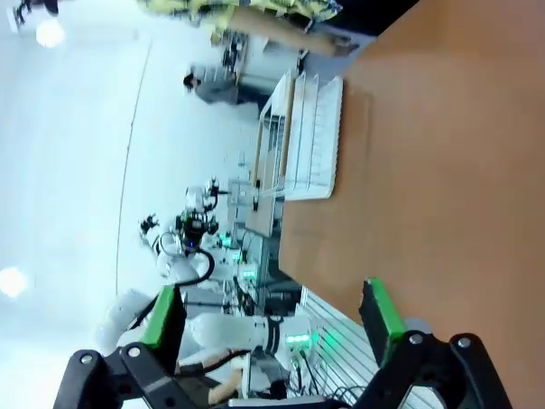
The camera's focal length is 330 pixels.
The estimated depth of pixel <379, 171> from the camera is 0.58 m.
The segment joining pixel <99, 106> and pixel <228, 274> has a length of 4.80 m.
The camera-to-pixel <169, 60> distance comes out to 5.50 m.
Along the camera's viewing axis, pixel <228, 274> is 2.13 m out.
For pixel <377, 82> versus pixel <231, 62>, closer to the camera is pixel <377, 82>.
